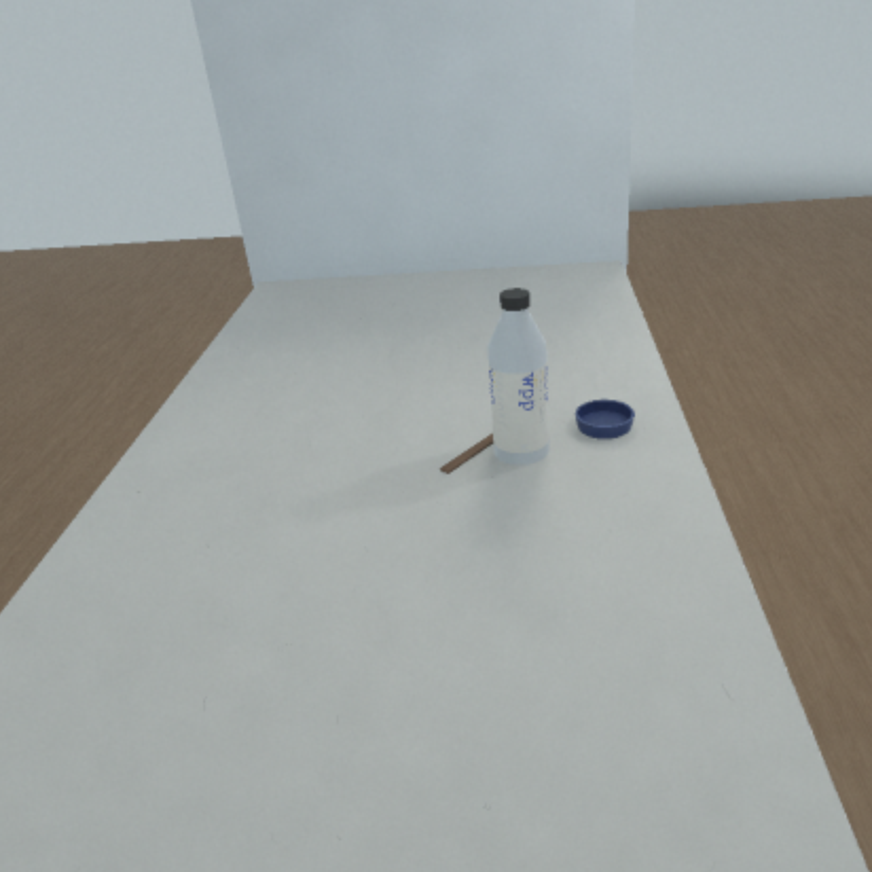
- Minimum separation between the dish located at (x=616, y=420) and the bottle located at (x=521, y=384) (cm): 4.4
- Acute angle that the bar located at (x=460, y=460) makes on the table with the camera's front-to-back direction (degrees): 45
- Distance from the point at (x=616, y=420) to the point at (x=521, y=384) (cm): 16.5
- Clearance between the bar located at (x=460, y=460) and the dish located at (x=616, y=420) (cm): 7.7
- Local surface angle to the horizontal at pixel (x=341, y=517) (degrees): 0
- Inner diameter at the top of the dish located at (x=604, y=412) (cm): 6.1
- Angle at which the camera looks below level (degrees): 30
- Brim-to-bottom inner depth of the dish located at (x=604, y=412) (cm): 1.3
